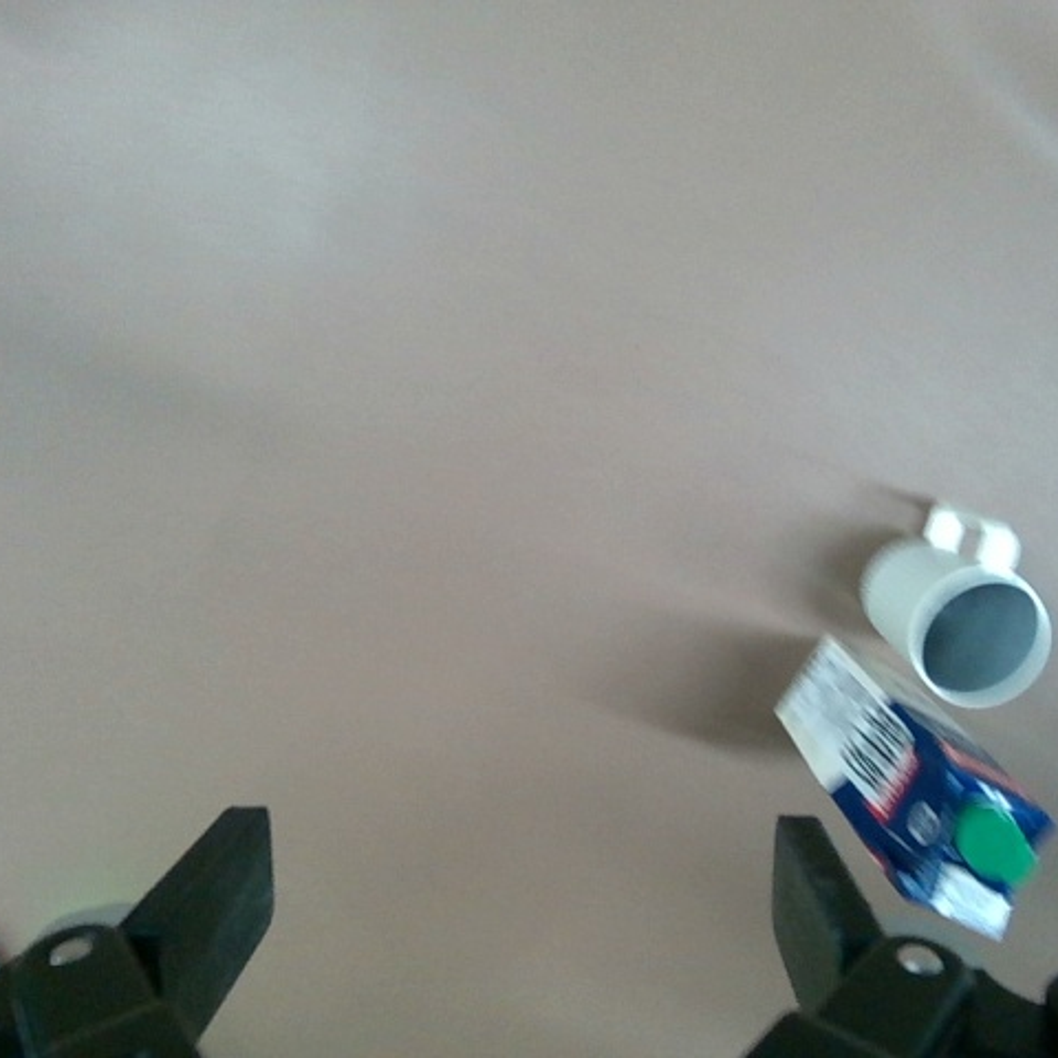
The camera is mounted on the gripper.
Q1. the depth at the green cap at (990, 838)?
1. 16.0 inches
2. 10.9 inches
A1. 1

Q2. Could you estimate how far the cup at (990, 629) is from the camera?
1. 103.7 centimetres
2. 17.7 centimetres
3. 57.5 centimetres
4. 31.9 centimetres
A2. 3

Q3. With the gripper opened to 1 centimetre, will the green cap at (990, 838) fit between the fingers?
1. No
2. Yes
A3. 1

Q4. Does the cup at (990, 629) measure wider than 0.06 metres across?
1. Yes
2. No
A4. 1

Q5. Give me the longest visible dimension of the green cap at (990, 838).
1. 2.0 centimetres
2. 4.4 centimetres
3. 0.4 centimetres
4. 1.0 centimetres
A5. 2

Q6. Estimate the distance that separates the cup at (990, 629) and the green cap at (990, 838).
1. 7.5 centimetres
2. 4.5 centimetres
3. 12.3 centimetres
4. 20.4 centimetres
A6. 4

